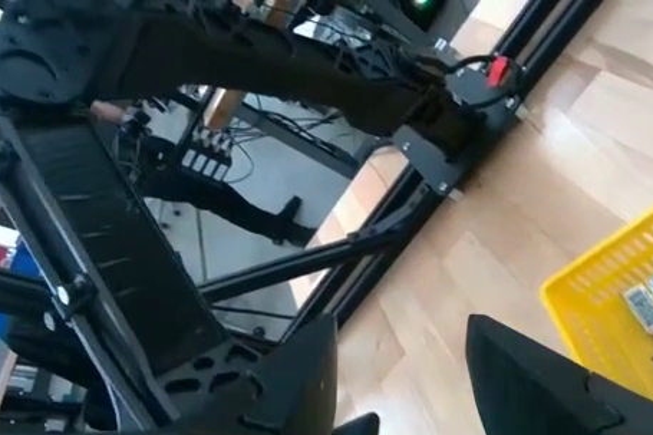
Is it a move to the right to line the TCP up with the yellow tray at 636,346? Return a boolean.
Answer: True
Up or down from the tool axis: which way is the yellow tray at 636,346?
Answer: Down
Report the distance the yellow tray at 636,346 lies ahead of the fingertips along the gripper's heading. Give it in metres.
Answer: Approx. 0.175 metres
